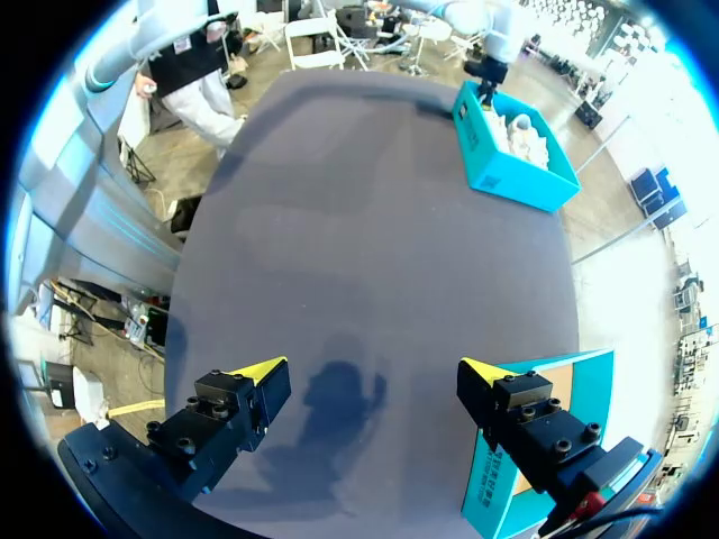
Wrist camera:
Query: Which of the spot at pixel (298, 170) and the spot at pixel (199, 316) is at the front, depth-wise?
Result: the spot at pixel (199, 316)
Query: From where the camera stands, is the spot at pixel (473, 87) or the spot at pixel (351, 280) closer?
Result: the spot at pixel (351, 280)
Query: Camera-to-spot at pixel (484, 110) range? No need to be exact.
Result: 0.51 meters
Query: What distance separates the spot at pixel (473, 87) from the spot at pixel (484, 110)? No need to be exact.
Result: 0.10 meters
Query: Need depth of the spot at pixel (451, 233) from the camera. No need to be exact.
Result: 0.47 meters
